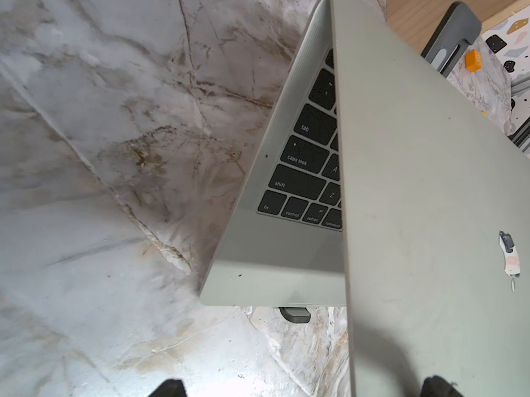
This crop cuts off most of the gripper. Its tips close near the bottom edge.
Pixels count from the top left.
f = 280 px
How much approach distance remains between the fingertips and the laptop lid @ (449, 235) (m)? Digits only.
0.061
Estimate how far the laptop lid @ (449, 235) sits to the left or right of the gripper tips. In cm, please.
right: 7.1
